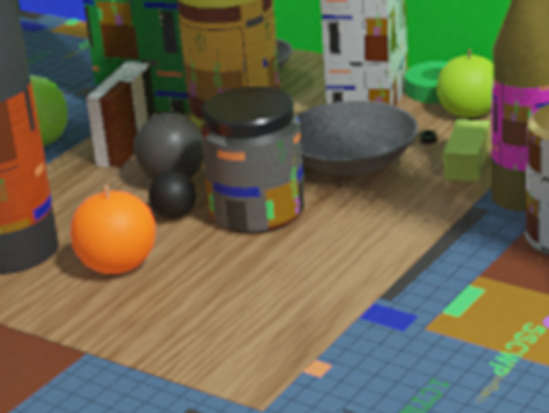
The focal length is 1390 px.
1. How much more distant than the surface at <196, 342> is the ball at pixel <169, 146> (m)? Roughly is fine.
0.2 m
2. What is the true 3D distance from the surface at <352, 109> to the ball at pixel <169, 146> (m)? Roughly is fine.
0.2 m
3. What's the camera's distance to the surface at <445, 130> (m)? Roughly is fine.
1.4 m
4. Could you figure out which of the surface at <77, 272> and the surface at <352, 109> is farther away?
the surface at <352, 109>
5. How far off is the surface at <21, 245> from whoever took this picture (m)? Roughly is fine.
1.2 m
